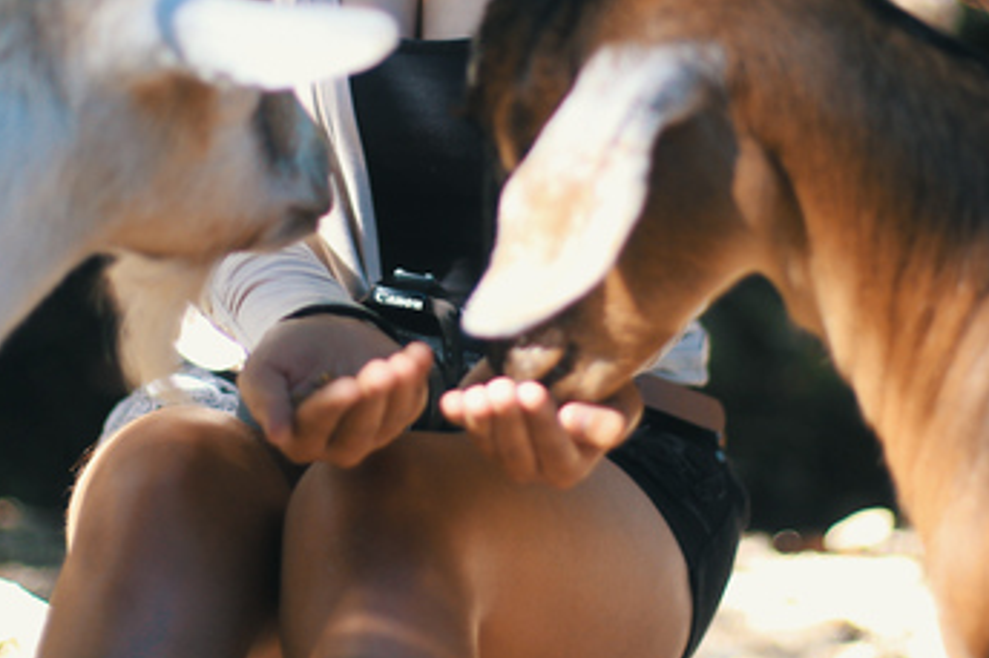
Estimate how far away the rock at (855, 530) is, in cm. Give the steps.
Edges: (823, 535), (896, 527)
Real size ≈ 26.4 cm
Size in the image = √((896 - 823)² + (535 - 527)²) = 73 px
Focal length ≈ 1800 px
Distance from the camera = focal length · real size / size in the image = 1800 · 26.4 / 73 = 651.0 cm
